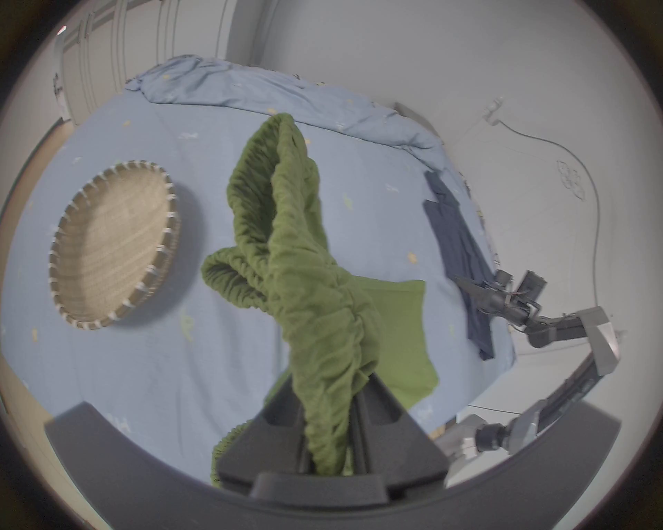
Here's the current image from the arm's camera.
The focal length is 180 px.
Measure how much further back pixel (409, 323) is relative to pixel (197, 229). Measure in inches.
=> 3.2 inches.
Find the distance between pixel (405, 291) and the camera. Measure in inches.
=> I'd say 14.9 inches.
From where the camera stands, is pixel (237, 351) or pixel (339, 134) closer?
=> Should be pixel (237, 351).
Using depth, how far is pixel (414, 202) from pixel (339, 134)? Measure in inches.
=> That's roughly 13.9 inches.
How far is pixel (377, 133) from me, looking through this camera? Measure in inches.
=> Maybe 23.3 inches.
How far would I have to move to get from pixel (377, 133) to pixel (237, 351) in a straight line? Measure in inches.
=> About 31.8 inches.
